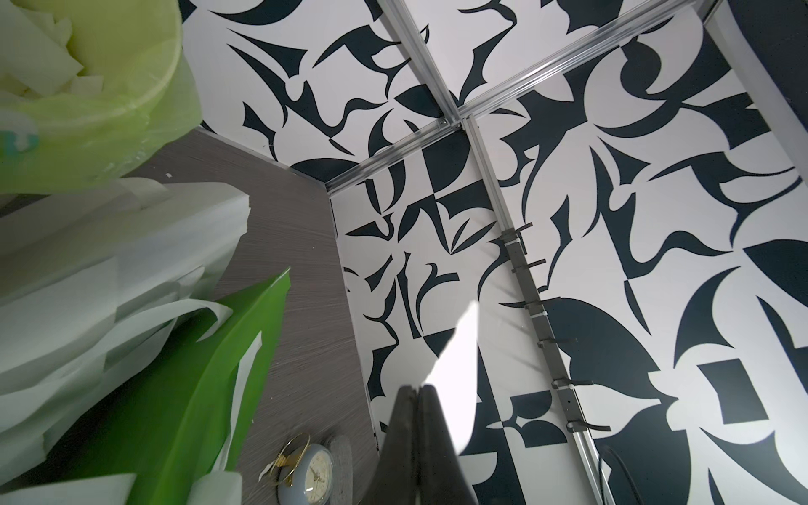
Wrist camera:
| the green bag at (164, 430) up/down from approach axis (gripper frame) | Down 9 cm. |
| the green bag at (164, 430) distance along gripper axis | 5 cm. |
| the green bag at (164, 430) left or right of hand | Left. |
